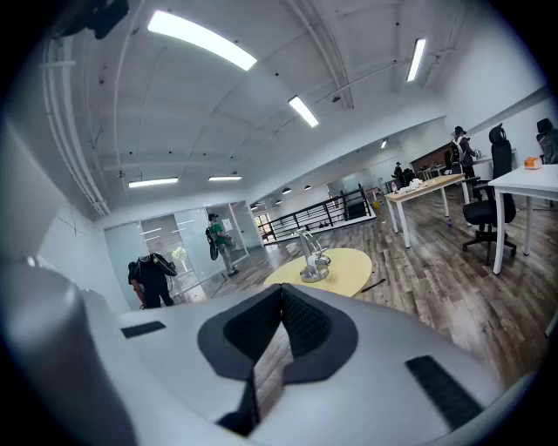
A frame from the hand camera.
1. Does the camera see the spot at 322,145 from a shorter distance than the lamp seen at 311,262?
No.
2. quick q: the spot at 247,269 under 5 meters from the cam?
Yes.
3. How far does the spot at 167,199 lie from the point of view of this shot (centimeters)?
367.1 centimeters.
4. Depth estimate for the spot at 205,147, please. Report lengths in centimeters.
347.8 centimeters.
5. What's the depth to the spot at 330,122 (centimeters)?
348.7 centimeters.
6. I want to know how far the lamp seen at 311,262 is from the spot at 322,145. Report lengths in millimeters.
4387 millimeters.
